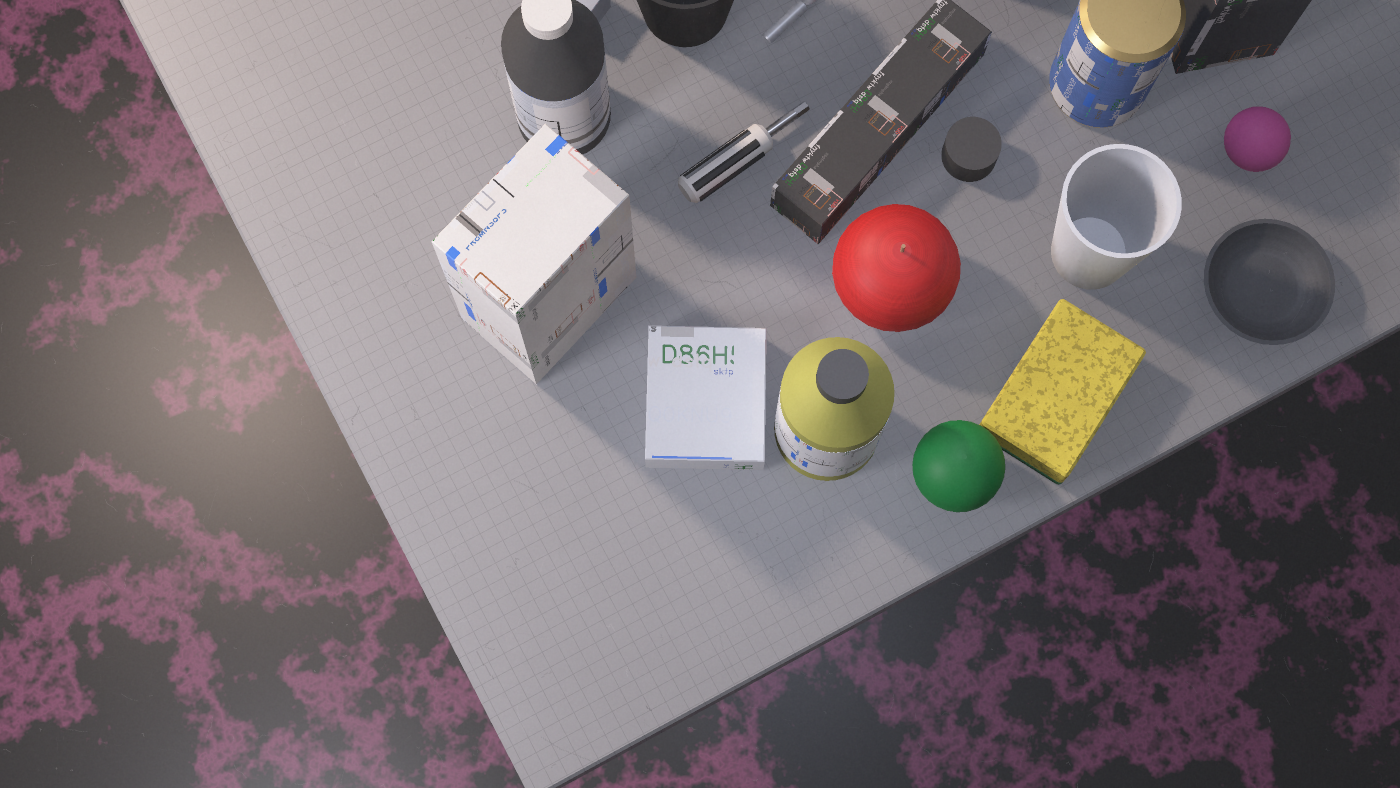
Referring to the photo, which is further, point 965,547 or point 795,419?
point 965,547

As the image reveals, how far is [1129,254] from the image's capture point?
1295 mm

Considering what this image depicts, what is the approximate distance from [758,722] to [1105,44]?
1006 mm

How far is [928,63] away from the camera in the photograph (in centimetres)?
139.3

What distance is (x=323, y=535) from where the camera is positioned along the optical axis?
2.177m

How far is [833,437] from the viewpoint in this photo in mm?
1265

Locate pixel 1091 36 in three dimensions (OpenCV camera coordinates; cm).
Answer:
(24.1, -22.0, 131.4)

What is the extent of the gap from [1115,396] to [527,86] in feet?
1.372

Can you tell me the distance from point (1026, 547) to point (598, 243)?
103.0cm

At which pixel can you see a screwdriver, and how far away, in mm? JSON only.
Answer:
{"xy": [733, 157], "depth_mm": 1397}

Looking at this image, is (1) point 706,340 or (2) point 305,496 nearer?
(1) point 706,340

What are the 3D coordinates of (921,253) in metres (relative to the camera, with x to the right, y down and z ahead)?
(0.138, -0.088, 1.329)

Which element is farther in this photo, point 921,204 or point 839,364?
point 921,204

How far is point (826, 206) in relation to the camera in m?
1.370

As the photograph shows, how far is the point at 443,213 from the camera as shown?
1.411 metres

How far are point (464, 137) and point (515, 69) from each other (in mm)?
134

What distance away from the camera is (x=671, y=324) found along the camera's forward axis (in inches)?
54.89

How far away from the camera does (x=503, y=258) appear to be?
4.024ft
